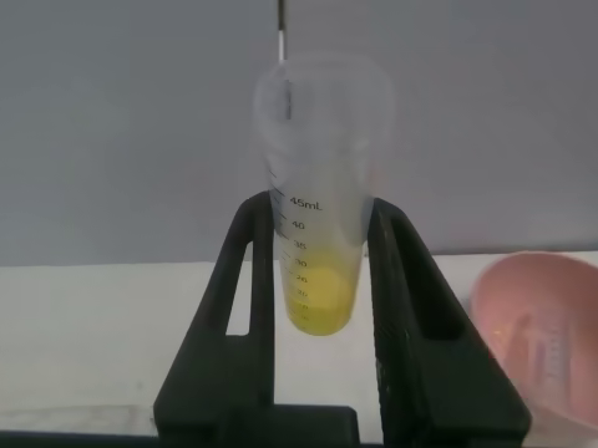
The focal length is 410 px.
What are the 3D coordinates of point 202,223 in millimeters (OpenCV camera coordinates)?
(-94, -1, 390)

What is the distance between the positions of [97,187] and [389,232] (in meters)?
0.32

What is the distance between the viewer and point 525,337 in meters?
0.35

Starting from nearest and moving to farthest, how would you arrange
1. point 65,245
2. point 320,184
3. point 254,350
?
point 254,350, point 320,184, point 65,245

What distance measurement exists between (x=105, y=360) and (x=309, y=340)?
7.23 inches

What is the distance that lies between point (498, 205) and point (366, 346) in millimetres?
190

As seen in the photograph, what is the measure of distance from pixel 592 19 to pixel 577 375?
0.896 feet

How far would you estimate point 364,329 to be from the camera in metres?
0.38

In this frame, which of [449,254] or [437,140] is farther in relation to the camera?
[449,254]

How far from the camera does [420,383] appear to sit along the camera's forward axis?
0.230ft

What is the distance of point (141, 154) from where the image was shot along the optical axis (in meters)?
0.33

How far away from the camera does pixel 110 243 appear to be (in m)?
0.40

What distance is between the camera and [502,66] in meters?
0.30

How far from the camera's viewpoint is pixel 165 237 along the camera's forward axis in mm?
399

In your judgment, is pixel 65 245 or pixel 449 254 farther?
pixel 449 254

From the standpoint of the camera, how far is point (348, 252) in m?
0.12

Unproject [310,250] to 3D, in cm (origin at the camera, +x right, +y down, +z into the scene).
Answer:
(0.3, 0.8, 11.9)

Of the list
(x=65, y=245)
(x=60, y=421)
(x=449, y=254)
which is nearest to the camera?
(x=60, y=421)

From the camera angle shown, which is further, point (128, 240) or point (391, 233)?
point (128, 240)

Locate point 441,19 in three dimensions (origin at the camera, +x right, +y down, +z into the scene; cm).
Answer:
(9.6, -13.8, 27.4)

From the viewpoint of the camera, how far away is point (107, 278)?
412 mm

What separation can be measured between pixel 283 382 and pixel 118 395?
138mm

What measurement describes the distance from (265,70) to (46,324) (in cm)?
31.1
